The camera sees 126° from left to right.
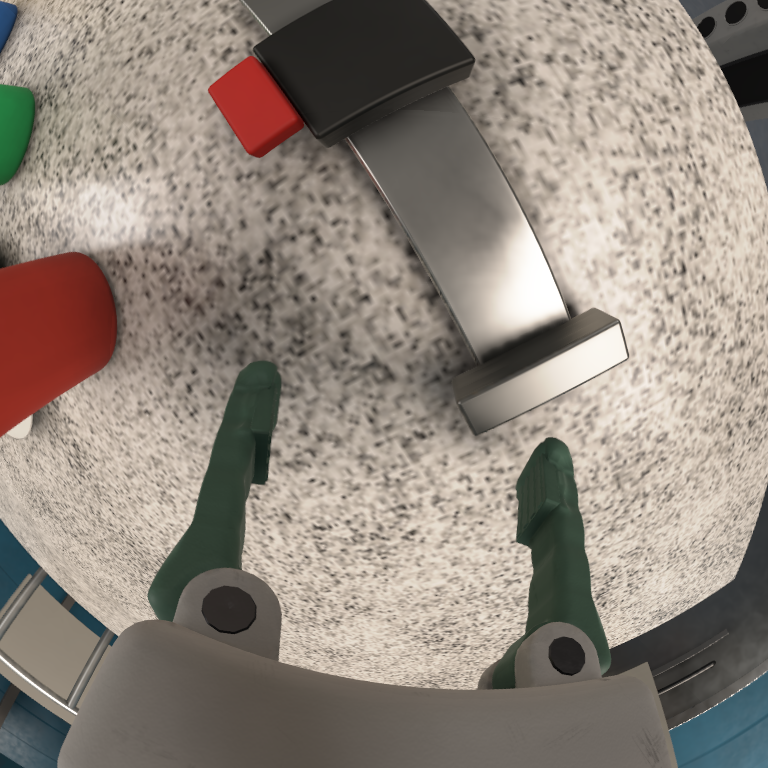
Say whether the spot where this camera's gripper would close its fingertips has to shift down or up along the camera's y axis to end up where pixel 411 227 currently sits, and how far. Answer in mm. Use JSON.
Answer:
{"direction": "up", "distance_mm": 75}

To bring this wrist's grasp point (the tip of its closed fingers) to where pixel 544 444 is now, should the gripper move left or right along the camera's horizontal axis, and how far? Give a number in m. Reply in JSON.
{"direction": "right", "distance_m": 0.053}

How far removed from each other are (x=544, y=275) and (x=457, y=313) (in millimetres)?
38

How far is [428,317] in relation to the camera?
0.143m

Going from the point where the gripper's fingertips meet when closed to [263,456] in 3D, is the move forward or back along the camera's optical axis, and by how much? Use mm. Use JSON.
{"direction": "back", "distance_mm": 37}

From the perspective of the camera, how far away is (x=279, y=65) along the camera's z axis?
78mm

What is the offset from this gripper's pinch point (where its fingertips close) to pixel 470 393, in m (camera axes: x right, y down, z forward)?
(0.022, -0.015, -0.011)

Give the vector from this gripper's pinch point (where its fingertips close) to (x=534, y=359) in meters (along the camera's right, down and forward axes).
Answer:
(0.044, -0.027, -0.017)

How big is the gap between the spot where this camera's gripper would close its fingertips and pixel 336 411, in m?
0.045

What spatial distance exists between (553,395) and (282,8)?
0.193 m

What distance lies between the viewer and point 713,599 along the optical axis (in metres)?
0.818

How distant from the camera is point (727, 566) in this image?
0.217m

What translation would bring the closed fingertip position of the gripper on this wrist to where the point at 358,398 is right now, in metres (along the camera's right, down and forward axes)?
(-0.021, -0.012, 0.027)

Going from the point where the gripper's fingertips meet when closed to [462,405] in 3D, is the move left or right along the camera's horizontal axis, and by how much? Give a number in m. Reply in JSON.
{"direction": "right", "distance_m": 0.019}

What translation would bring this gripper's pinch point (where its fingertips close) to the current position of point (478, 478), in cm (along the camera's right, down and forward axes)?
(4.1, 3.1, 4.1)

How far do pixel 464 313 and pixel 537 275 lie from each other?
33mm

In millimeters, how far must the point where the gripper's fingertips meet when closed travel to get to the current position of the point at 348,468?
59

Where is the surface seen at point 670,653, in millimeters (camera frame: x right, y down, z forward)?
(1186, 1115, 777)

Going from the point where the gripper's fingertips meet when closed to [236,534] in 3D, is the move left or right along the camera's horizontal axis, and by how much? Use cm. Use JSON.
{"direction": "left", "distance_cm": 4.0}

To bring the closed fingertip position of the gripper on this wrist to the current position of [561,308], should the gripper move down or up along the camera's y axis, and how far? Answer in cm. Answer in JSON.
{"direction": "up", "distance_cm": 4.9}
